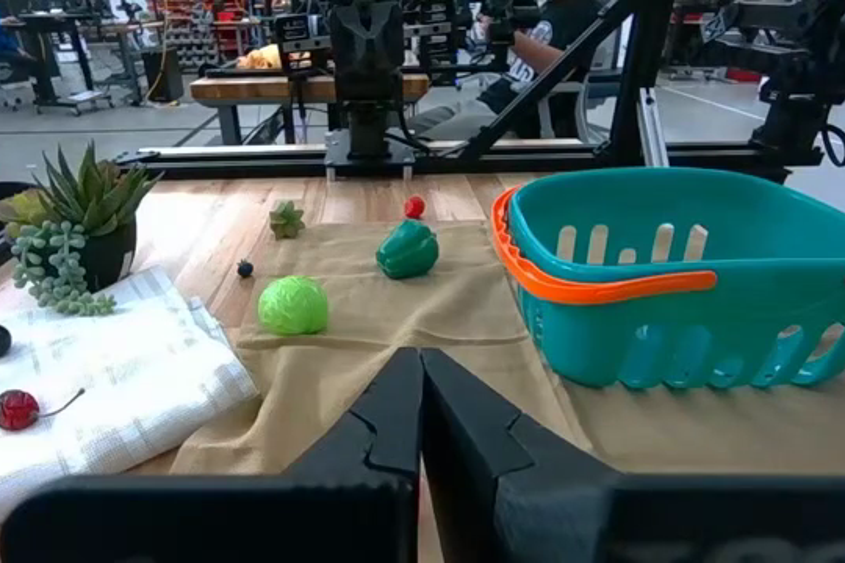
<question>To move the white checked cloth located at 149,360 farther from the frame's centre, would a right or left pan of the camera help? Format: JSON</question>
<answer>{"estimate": "right"}</answer>
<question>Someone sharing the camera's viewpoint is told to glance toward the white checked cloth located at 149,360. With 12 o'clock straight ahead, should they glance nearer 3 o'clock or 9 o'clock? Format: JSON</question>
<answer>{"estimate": "9 o'clock"}</answer>
